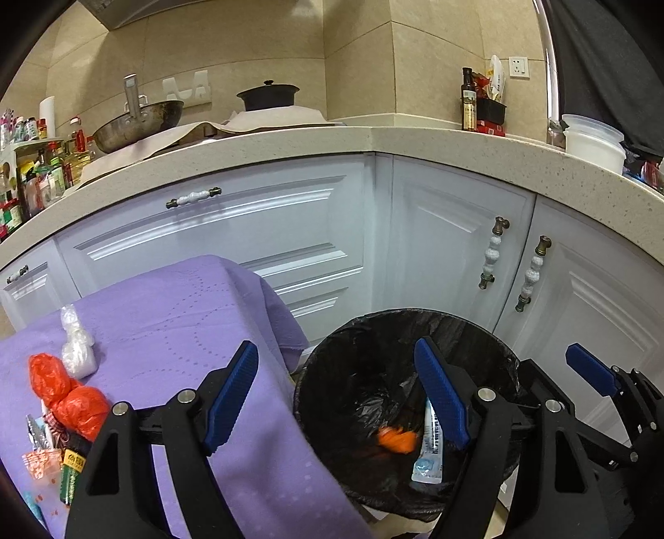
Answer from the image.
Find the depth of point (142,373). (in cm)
17.0
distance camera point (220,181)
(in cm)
45.0
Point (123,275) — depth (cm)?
43.5
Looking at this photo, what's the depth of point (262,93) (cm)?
58.3
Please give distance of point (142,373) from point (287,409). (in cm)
14.1
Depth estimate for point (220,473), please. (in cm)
11.1
